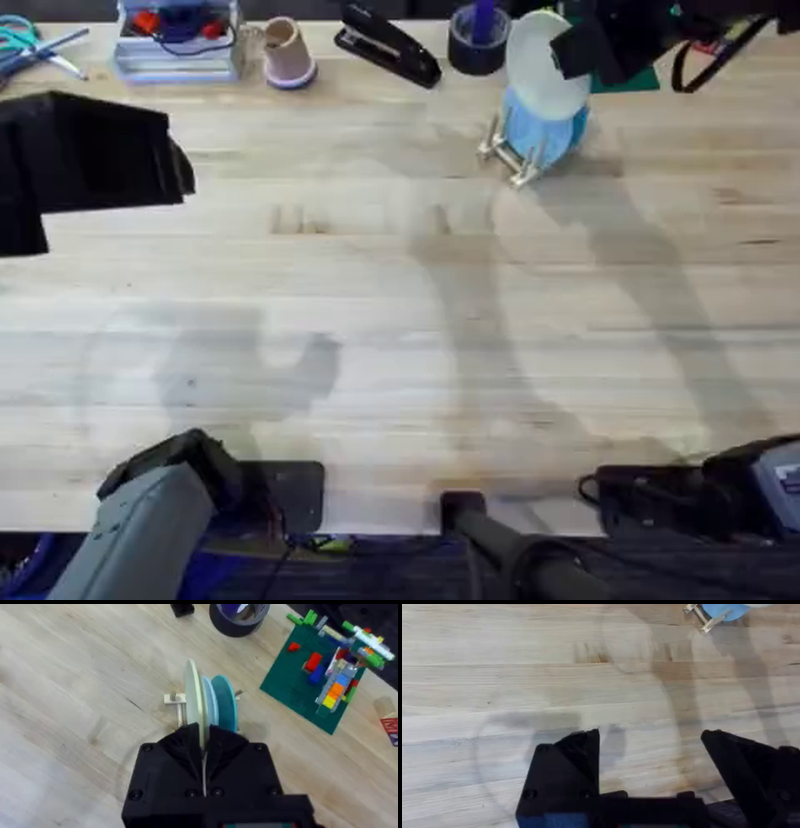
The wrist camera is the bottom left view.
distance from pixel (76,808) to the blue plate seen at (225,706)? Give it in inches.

10.7 inches

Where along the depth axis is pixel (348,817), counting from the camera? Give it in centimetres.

40.7 centimetres

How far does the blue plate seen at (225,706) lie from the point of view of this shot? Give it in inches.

11.4 inches

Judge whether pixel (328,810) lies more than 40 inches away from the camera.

no

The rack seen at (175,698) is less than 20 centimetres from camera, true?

no

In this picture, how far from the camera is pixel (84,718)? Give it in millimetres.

357 millimetres

